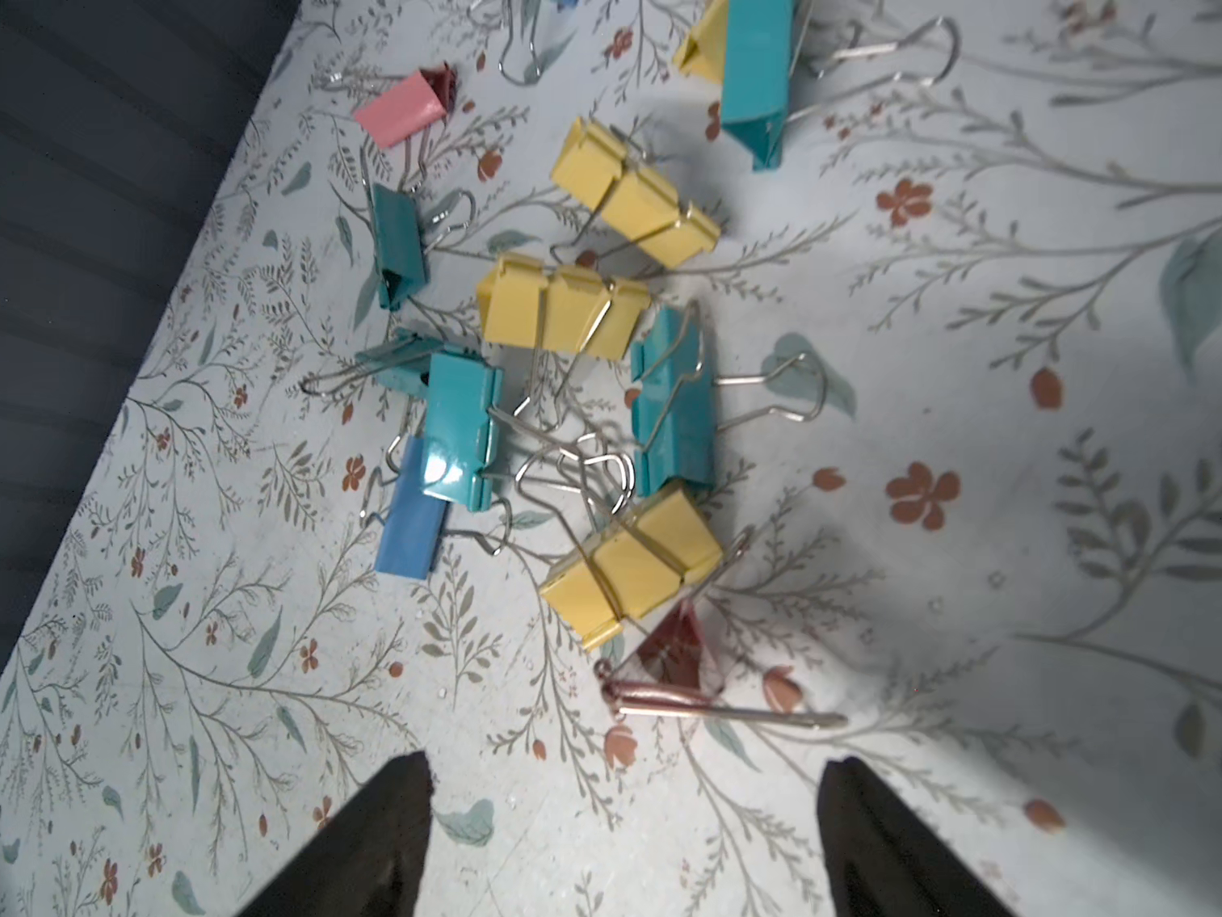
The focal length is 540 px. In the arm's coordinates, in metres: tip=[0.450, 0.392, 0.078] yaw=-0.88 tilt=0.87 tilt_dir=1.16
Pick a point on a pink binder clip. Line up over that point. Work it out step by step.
Pink binder clip: at (419, 103)
Going straight down, the gripper lands at: (742, 737)
Offset right in the image ≈ -0.143 m
Offset up in the image ≈ 0.260 m
Image right, in the arm's axes = (cos(yaw), sin(yaw)) = (cos(-0.88), sin(-0.88)) = (0.637, -0.771)
Image up, in the arm's axes = (-sin(yaw), cos(yaw)) = (0.771, 0.637)
Move = offset right × image right + offset up × image up = -0.143 × (0.637, -0.771) + 0.260 × (0.771, 0.637) = (0.109, 0.276) m
Target = tip + move = (0.450, 0.392) + (0.109, 0.276) = (0.559, 0.668) m
Length of the move = √(0.109² + 0.276²) = 0.297 m
Lined up to begin with (within 0.02 m)? 0.297 ≥ 0.02, so no
